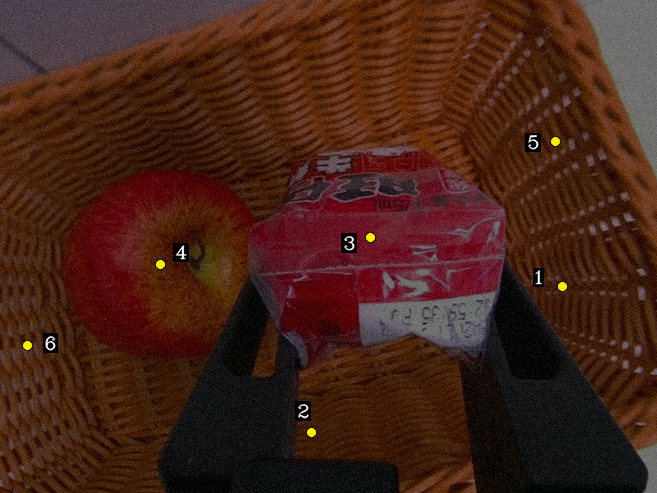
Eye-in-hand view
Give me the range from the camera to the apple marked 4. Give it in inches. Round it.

7 inches

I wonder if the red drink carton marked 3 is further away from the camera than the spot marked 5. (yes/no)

no

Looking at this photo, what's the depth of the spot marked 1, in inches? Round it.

8 inches

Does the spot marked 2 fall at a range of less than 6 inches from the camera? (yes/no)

no

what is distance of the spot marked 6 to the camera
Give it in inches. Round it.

9 inches

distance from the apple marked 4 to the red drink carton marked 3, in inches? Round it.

5 inches

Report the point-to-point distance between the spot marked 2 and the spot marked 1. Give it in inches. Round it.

5 inches

